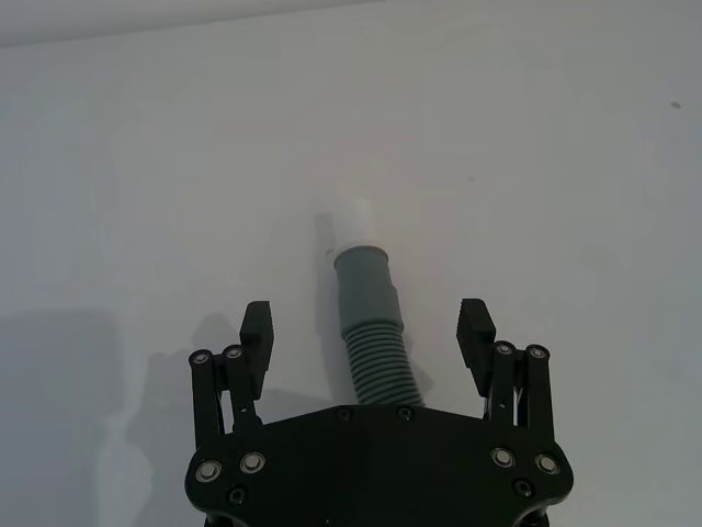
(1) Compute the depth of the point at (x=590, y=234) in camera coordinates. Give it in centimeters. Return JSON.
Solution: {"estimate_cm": 21.1}
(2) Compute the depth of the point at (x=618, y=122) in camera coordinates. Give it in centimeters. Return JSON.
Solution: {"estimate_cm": 25.8}
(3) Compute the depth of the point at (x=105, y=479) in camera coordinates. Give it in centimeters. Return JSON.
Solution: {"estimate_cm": 16.9}
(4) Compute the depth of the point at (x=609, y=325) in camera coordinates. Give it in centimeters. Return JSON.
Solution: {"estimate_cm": 18.7}
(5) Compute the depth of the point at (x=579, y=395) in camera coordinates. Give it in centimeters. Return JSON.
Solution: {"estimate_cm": 17.0}
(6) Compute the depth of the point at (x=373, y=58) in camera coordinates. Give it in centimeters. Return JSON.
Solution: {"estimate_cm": 27.2}
